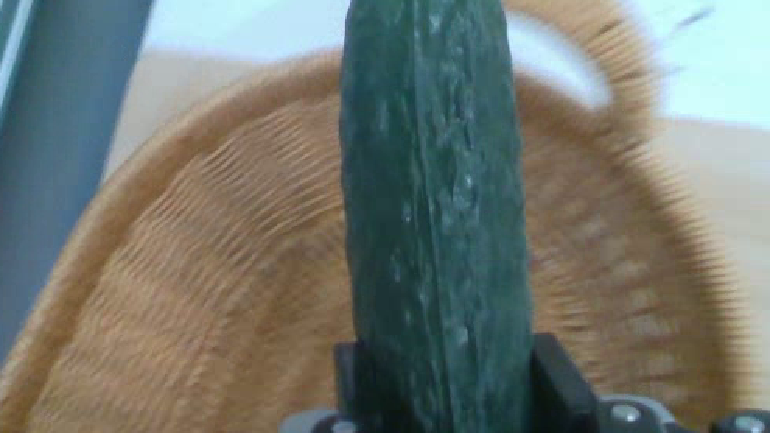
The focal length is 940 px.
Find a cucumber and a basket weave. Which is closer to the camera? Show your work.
Cucumber: at (437, 251), depth ~ 16.1 cm
Basket weave: at (192, 312), depth ~ 41.2 cm
Comparison: 16.1 < 41.2
Closer to the camera: cucumber
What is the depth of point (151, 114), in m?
0.470
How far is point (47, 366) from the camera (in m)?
0.386
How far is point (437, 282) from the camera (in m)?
0.160
